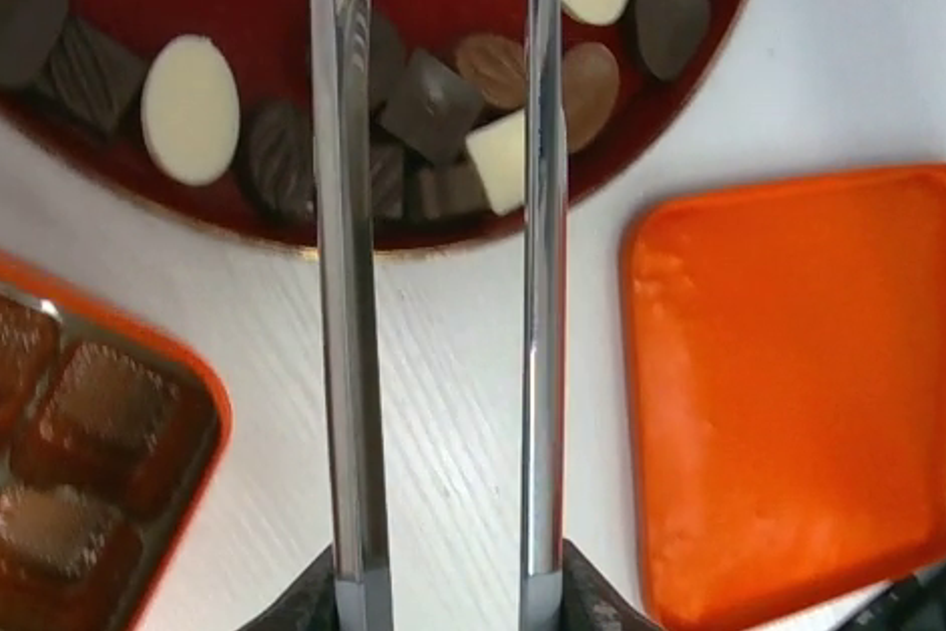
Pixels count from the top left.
To move the round dark-red plate located at (233, 1) away from the middle of the image, do I slide it left or right?
A) left B) right
A
Panning which way, right or left, would bring the round dark-red plate located at (233, 1) through the centre of the view before it exits?
A) right B) left
B
